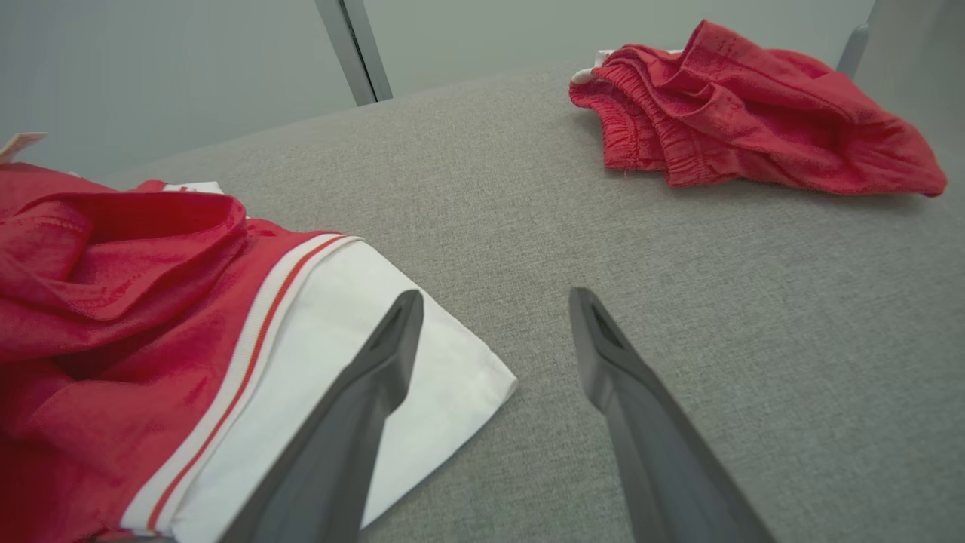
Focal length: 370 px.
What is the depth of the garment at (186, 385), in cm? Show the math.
Actual span ~ 14.6 cm
Opposite edges: (186, 190), (186, 514)
Apparent span = 514 - 190 = 324 px
Distance = focal length * actual span / apparent span = 370 * 14.6 / 324 = 16.7 cm
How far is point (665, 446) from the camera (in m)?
0.063
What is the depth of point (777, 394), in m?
0.138
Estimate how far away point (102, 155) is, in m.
0.710
